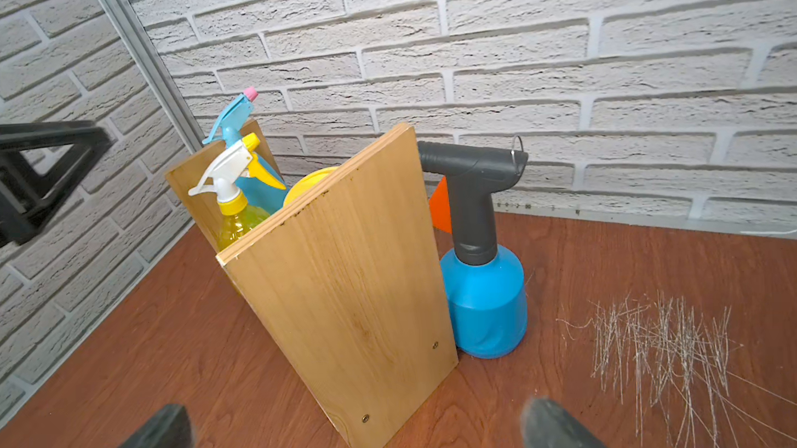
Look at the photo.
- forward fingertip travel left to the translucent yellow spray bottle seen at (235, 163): 32.6 centimetres.
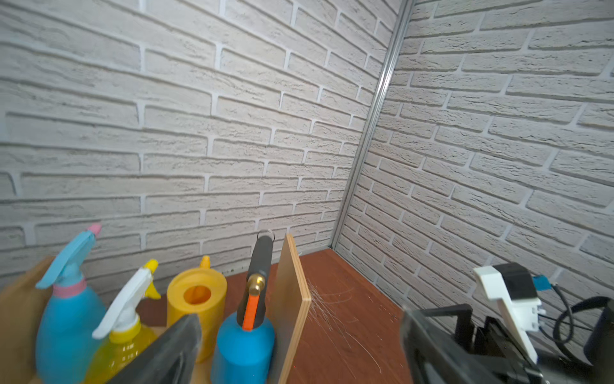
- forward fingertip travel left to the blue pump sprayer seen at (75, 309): 13.6 centimetres.
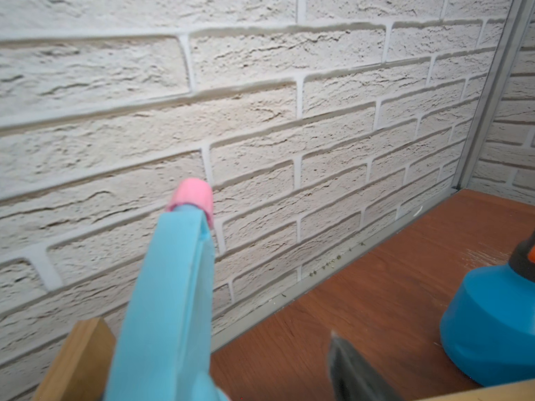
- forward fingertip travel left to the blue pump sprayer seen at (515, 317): 9.1 centimetres.
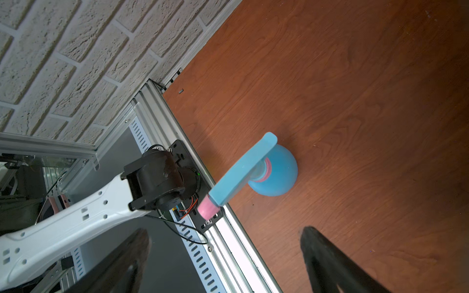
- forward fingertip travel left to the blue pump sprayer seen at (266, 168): 7.8 centimetres.
